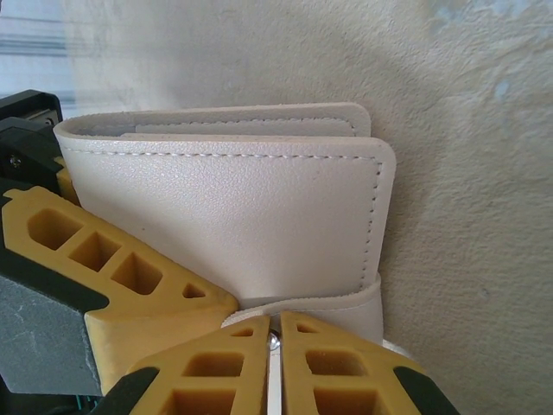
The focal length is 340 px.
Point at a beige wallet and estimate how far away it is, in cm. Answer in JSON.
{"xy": [265, 199], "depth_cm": 7.6}
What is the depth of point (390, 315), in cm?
9.0
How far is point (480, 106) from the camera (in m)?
0.06
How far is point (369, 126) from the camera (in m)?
0.08
